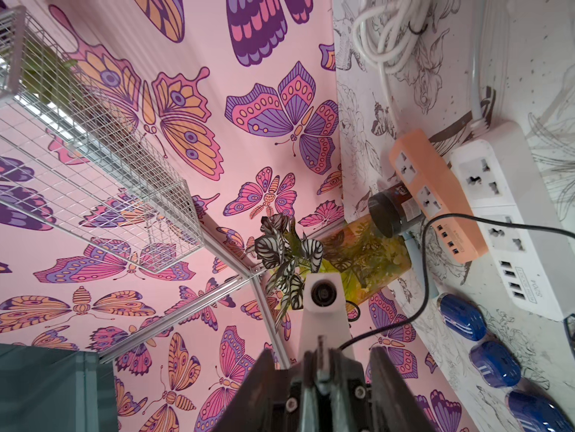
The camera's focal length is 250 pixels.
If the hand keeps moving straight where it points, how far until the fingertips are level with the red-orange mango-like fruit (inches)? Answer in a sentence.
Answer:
I can't answer that: there isn't a red-orange mango-like fruit in the photo.
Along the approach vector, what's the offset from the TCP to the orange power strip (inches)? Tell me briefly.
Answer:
8.4 in or so.
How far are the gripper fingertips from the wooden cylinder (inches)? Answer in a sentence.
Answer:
I don't see the wooden cylinder anywhere in the frame.
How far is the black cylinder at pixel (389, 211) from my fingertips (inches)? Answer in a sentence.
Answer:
The fingertips are 11.8 in from the black cylinder at pixel (389, 211).
